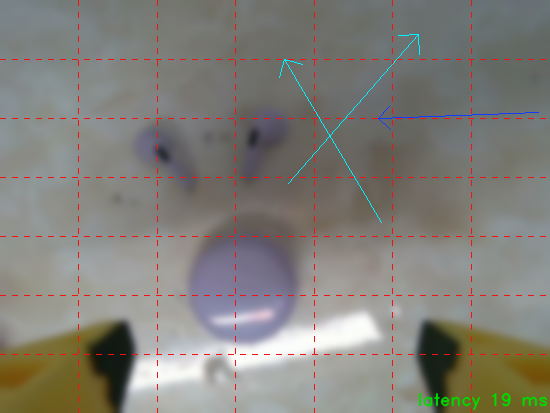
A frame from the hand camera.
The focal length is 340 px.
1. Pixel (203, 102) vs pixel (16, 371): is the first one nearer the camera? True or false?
false
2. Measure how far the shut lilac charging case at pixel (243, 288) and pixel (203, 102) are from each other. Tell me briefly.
It's about 8.7cm.
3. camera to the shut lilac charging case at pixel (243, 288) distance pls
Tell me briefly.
Roughly 14.9cm.
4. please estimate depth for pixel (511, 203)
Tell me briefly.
Depth: 15.9cm.
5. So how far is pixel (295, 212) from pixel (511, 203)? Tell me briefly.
Somewhere around 10.3cm.
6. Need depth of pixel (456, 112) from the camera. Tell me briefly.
I'd estimate 15.6cm.
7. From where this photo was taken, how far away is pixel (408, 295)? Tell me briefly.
Approximately 16.4cm.
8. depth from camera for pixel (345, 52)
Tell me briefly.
Roughly 15.5cm from the viewpoint.
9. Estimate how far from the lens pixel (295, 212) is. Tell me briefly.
About 16.1cm from the camera.
